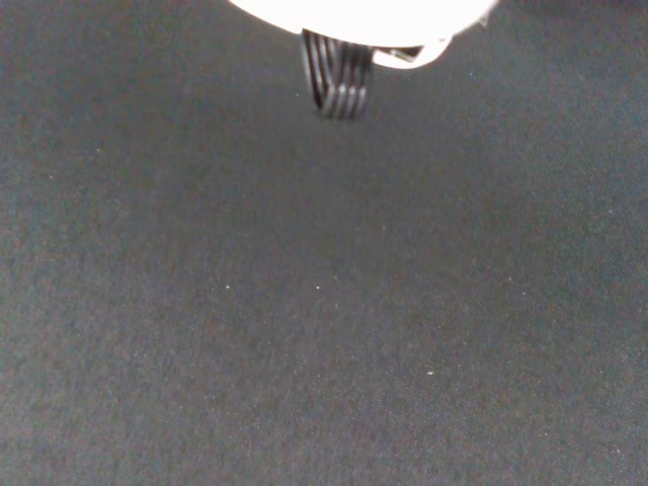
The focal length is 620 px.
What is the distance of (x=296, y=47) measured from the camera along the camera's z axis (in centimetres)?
20.3

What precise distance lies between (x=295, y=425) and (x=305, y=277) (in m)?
0.047

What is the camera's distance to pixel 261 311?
20.1cm

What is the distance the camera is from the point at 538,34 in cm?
19.5

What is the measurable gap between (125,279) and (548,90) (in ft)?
0.489

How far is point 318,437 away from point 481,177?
3.83 inches

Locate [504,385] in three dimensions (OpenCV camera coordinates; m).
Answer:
(0.055, 0.044, 0.191)

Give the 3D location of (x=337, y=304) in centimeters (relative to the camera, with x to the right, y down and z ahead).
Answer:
(0.3, 1.9, 19.8)

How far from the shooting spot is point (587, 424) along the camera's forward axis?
0.618 feet

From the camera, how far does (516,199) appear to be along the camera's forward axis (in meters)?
0.194

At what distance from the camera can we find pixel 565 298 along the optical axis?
191 millimetres

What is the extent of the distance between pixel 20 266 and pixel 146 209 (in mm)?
47

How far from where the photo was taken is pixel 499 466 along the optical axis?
190 millimetres

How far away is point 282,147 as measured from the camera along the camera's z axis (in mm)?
203

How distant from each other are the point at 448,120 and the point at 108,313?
12.8 centimetres

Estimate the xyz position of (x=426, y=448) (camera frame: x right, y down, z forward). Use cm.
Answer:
(3.1, 6.3, 19.3)

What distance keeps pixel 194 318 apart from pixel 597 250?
0.422 feet

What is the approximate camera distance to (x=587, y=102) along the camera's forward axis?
7.59 inches
